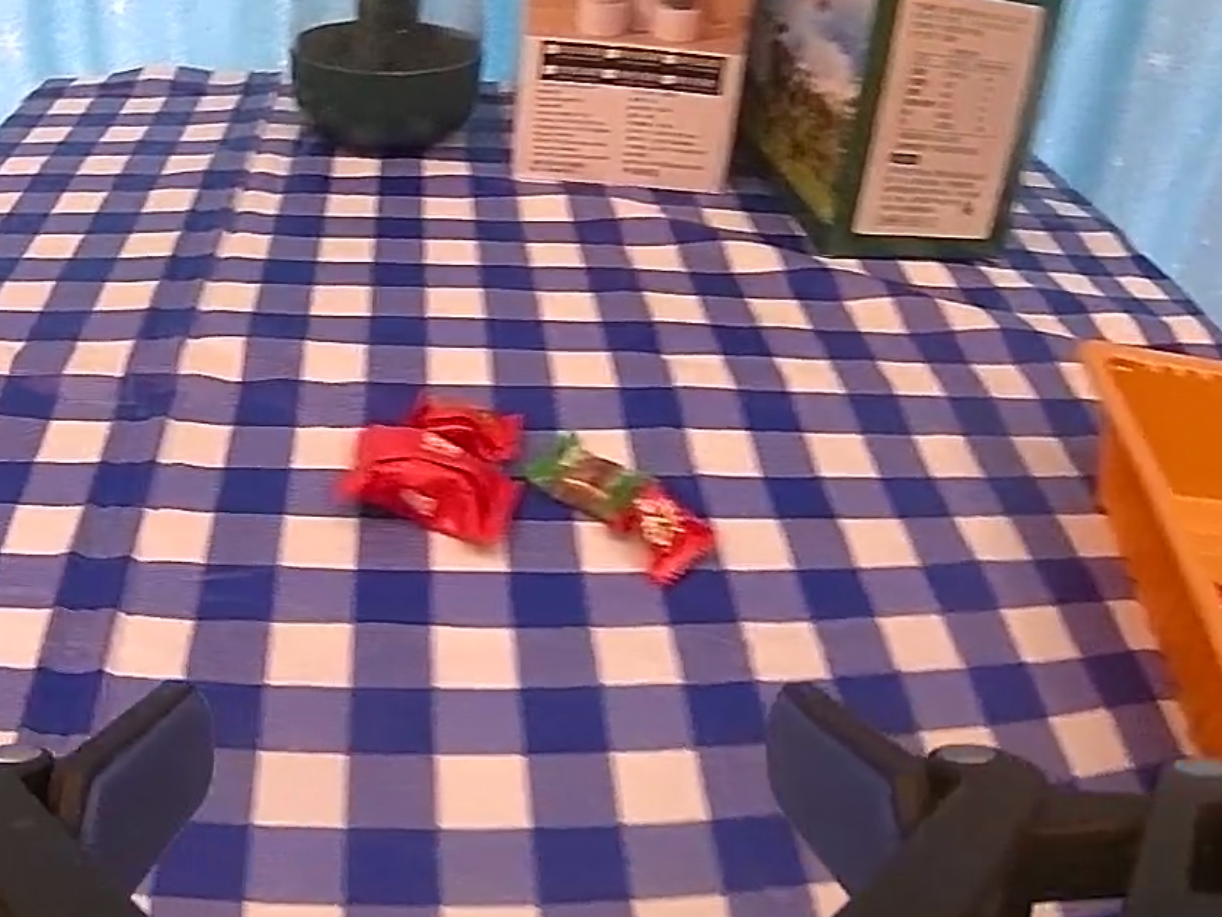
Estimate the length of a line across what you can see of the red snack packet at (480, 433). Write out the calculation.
Real size ≈ 4.7 cm
Opposite edges: (410, 415), (519, 443)
Apparent size = √((519 - 410)² + (443 - 415)²) = 113 px
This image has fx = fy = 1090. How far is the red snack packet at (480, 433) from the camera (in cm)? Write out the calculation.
Depth = focal length · real size / apparent size = 1090 · 4.7 / 113 = 45.3 cm
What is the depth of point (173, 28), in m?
0.974
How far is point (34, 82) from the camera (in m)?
1.016
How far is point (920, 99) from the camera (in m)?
0.549
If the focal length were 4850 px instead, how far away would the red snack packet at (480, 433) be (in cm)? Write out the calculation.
Depth = focal length · real size / apparent size = 4850 · 4.7 / 113 = 201.7 cm
